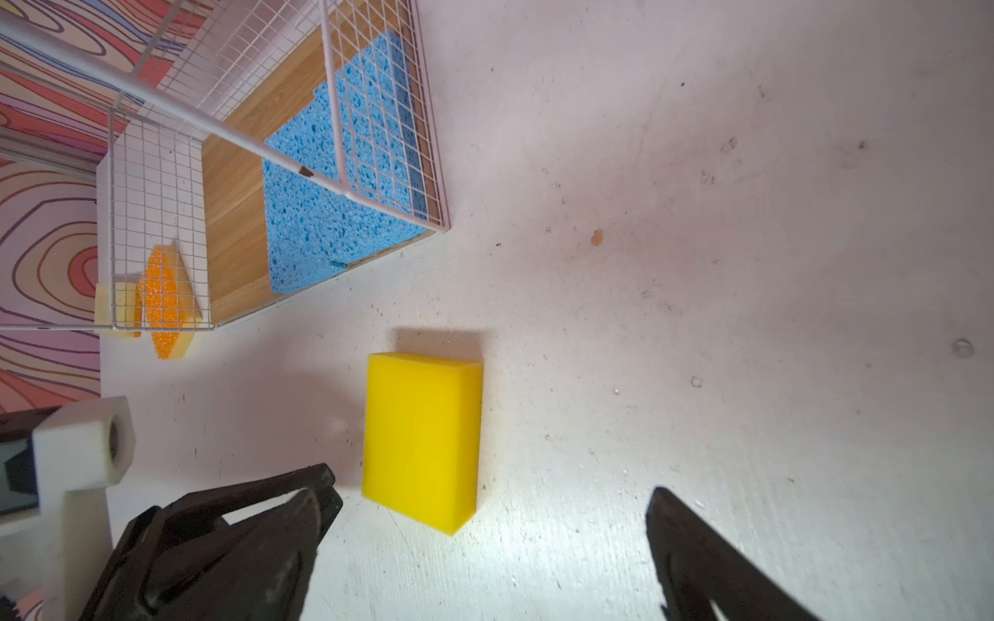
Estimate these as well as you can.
(1) If the rule is 'grab the orange sponge at [171, 309] unless it is farther from the camera than the yellow sponge at [422, 393]', should the orange sponge at [171, 309] be grabbed? Answer in JSON.
Solution: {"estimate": "no"}
(2) If the yellow sponge at [422, 393] were put where the orange sponge at [171, 309] is and the orange sponge at [171, 309] where the yellow sponge at [422, 393] is, would the orange sponge at [171, 309] be moving away from the camera? Answer in JSON.
Solution: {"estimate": "no"}
(3) Moving the center of a region of interest from the orange sponge at [171, 309] over to the yellow sponge at [422, 393], is the horizontal move to the left or right? Answer in JSON.
Solution: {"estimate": "right"}
(4) If someone pokes the left side of the orange sponge at [171, 309] from the camera's perspective, does it slide closer or farther with respect to the yellow sponge at [422, 393]? Answer in JSON.
Solution: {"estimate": "closer"}
